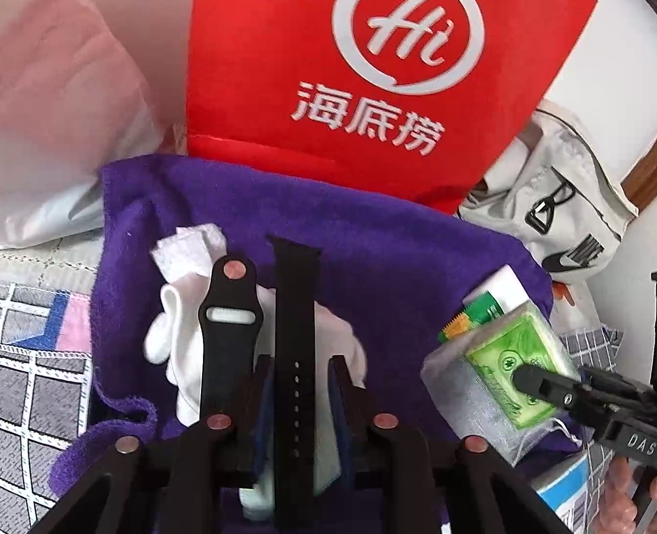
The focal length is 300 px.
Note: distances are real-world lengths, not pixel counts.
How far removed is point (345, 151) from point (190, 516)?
0.651 feet

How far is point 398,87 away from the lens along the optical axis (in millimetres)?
149

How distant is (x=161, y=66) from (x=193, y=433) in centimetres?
21.1

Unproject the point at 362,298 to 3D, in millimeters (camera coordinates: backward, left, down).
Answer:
(-200, -23, 21)

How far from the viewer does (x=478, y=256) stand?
249 millimetres

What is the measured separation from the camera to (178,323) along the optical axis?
110 millimetres

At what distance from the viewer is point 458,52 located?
12.7cm

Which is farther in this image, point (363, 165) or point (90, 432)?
point (363, 165)

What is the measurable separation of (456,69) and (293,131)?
108 mm

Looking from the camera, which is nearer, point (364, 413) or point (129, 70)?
point (364, 413)

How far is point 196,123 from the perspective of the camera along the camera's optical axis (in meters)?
0.163

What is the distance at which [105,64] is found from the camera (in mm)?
99

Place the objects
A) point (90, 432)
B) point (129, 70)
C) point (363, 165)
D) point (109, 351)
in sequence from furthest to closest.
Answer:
point (363, 165) → point (129, 70) → point (109, 351) → point (90, 432)

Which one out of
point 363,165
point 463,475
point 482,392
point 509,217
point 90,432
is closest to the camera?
point 463,475

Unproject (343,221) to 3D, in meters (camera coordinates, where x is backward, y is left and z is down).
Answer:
(-0.213, -0.011, -0.032)

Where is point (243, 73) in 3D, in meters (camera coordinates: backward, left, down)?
(-0.137, 0.044, -0.109)

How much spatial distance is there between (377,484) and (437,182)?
20.6 centimetres

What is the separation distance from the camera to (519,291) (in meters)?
0.214

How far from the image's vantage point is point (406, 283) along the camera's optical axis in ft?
0.725

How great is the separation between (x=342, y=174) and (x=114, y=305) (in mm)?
163

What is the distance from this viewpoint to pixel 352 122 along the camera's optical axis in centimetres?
16.9

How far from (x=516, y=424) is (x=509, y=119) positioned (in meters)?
0.205

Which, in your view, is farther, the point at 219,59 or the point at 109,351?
the point at 219,59
